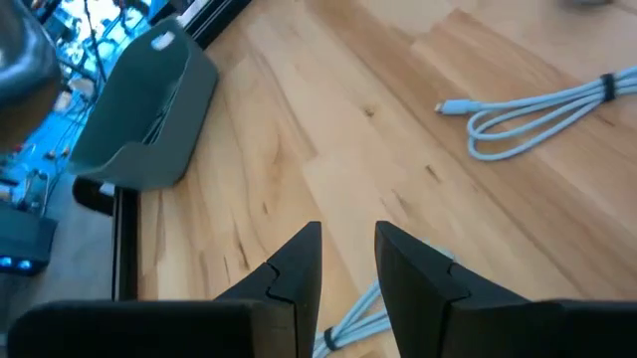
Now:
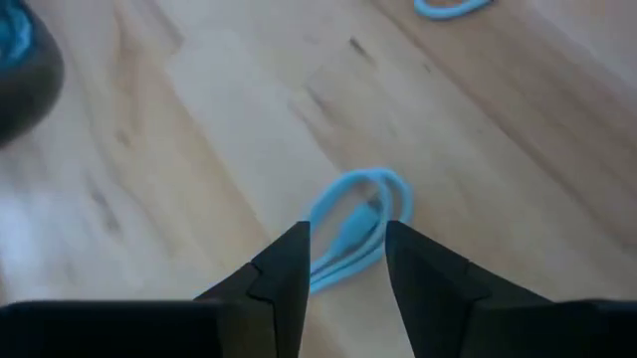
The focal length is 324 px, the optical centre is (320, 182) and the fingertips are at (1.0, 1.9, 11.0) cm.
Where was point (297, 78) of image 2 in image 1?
[388, 185]
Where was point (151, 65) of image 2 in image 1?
[294, 165]
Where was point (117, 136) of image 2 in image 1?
[262, 207]
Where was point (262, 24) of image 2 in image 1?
[370, 150]
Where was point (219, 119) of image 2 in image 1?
[333, 205]
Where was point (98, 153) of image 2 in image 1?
[245, 217]
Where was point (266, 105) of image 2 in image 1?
[366, 200]
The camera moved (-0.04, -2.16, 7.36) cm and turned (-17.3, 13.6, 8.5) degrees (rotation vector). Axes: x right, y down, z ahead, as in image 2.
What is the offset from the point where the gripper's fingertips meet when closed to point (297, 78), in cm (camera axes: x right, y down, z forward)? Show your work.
In image 1: (388, 185)
Lens distortion: small
Corrected for the turn = (388, 185) rotated by (17.3, -13.6, -8.5) degrees = (303, 81)
Shift in x = 303 − 297 = 6 px, too small to triangulate
Depth by eye ≈ 14.3 cm
Right of the camera = (x − centre x) × depth / focal length = (297 − 320) × 14.3 / 324 = -1.0 cm
Down from the camera = (y − centre y) × depth / focal length = (78 − 182) × 14.3 / 324 = -4.6 cm
From the fingertips = (right, down, depth) − fingertips = (-1.0, -4.6, 14.3) − (1.0, 1.9, 11.0) = (-2.0, -6.5, 3.3) cm
Would closing now pinch that exact spot? no
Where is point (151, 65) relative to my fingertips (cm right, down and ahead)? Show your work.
In image 1: (294, 165)
Lens distortion: small
Corrected for the turn = (294, 165) rotated by (17.3, -13.6, -8.5) degrees = (198, 69)
Shift in x = 198 − 151 = 47 px
Pixels from centre = 198 − 320 = -122 px
Depth = (focal length × move right − pixels from centre × move ahead) / shift = (324 × (-0.04) − (-122) × 7.36) / 47 = (-12.96 − (-897.92)) / 47 = 884.96 / 47 = 18.8 cm
Right of the camera = (x − centre x) × depth / focal length = (151 − 320) × 18.8 / 324 = -9.8 cm
Down from the camera = (y − centre y) × depth / focal length = (65 − 182) × 18.8 / 324 = -6.8 cm
From the fingertips = (right, down, depth) − fingertips = (-9.8, -6.8, 18.8) − (1.0, 1.9, 11.0) = (-10.8, -8.7, 7.8) cm
Would closing now pinch that exact spot? no
